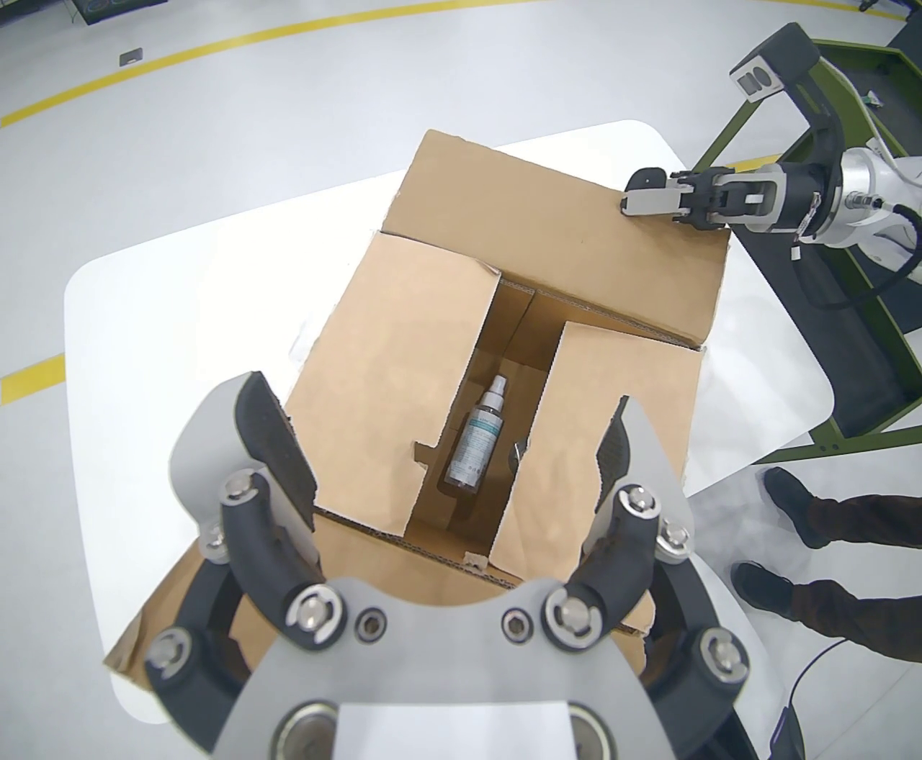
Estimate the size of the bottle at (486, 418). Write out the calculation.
Real size ≈ 13.9 cm
Edges: (458, 488), (503, 377)
Apparent size = √((503 − 458)² + (488 − 377)²) = 120 px
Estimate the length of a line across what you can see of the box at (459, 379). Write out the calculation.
Real size ≈ 30.5 cm
Edges: (321, 333), (686, 455)
Apparent size = √((686 − 321)² + (455 − 333)²) = 385 px
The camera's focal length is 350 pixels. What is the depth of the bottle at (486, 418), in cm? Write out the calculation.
Distance from the camera = focal length × real size / apparent size = 350 × 13.9 / 120 = 40.5 cm
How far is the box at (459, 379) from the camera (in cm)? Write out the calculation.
Distance from the camera = focal length × real size / apparent size = 350 × 30.5 / 385 = 27.7 cm
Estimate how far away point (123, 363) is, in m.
0.419
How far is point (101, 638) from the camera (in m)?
0.328
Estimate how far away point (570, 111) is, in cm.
153.0
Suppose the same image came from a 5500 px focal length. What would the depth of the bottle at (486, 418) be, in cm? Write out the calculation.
Distance from the camera = focal length × real size / apparent size = 5500 × 13.9 / 120 = 637.1 cm
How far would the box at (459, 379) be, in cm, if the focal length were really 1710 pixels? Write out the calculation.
Distance from the camera = focal length × real size / apparent size = 1710 × 30.5 / 385 = 135.5 cm
